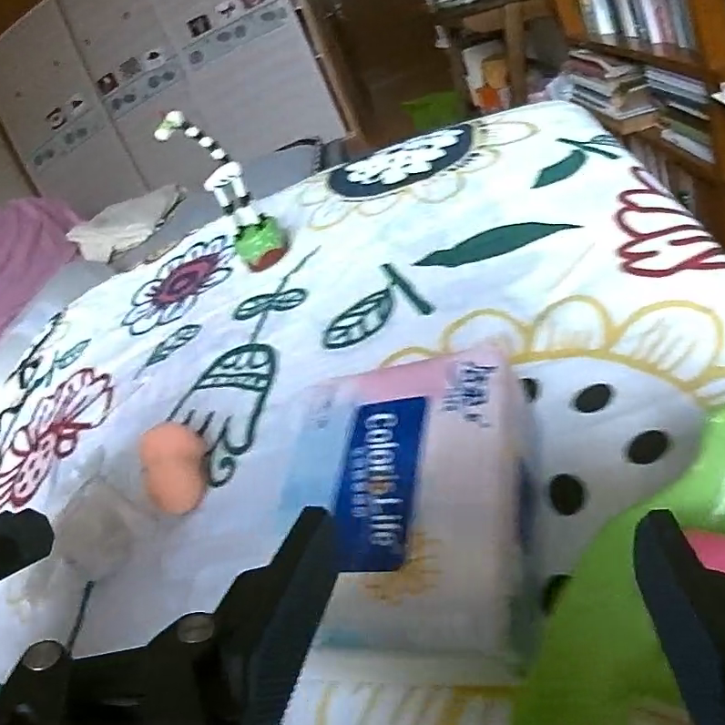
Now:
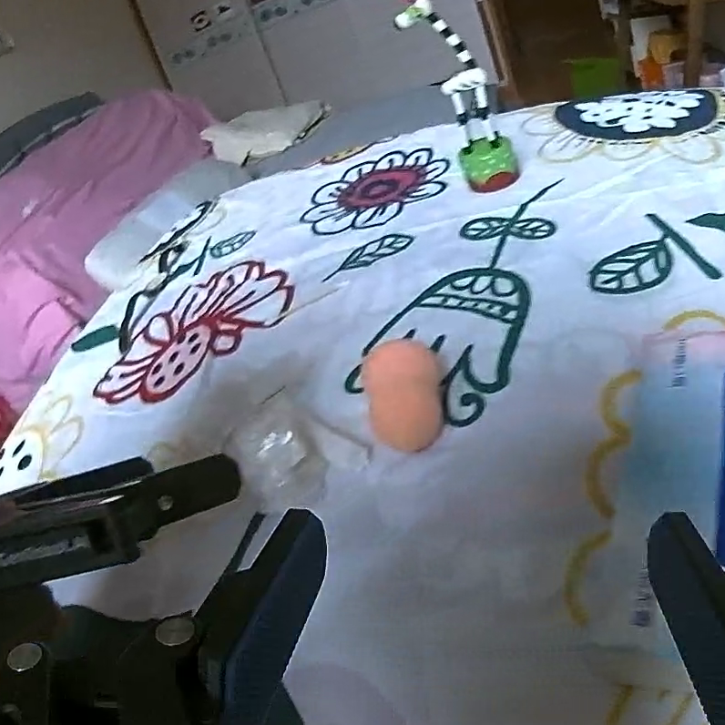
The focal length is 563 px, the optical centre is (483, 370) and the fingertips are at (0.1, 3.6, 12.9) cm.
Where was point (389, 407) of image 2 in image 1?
[157, 481]
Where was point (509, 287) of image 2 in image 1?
[263, 358]
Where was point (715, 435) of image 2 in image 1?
[336, 465]
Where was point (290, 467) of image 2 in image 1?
[94, 541]
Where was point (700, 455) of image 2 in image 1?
[323, 484]
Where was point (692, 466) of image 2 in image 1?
[316, 494]
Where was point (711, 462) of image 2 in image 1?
[329, 488]
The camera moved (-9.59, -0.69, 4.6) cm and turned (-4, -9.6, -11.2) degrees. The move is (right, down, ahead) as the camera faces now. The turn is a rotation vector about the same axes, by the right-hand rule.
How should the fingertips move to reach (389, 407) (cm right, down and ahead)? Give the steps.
In image 1: (157, 481)
Lens distortion: too large to triangulate
Depth by eye ≈ 25.0 cm
Right of the camera = (x - centre x) * depth / focal length = (389 - 483) * 25.0 / 563 = -4.2 cm
Down from the camera = (y - centre y) * depth / focal length = (407 - 370) * 25.0 / 563 = 1.6 cm
From the fingertips = (right, down, depth) - fingertips = (-4.2, 1.6, 25.0) - (0.1, 3.6, 12.9) = (-4.3, -2.0, 12.1) cm
Would the fingertips close on that exact spot? no
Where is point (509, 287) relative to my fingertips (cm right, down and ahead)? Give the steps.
In image 1: (263, 358)
Lens distortion: too large to triangulate
Depth by eye ≈ 32.9 cm
Right of the camera = (x - centre x) * depth / focal length = (509 - 483) * 32.9 / 563 = 1.5 cm
Down from the camera = (y - centre y) * depth / focal length = (287 - 370) * 32.9 / 563 = -4.9 cm
From the fingertips = (right, down, depth) - fingertips = (1.5, -4.9, 32.9) - (0.1, 3.6, 12.9) = (1.4, -8.5, 20.0) cm
Would the fingertips close on that exact spot? no
